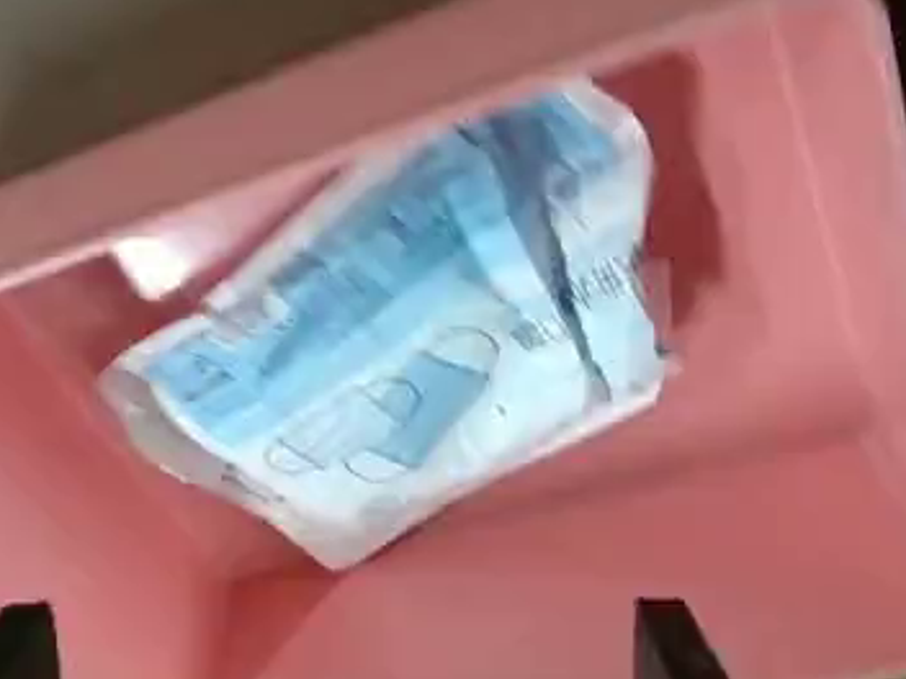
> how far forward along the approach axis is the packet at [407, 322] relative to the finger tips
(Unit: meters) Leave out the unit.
0.197
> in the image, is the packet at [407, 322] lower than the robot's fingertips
no
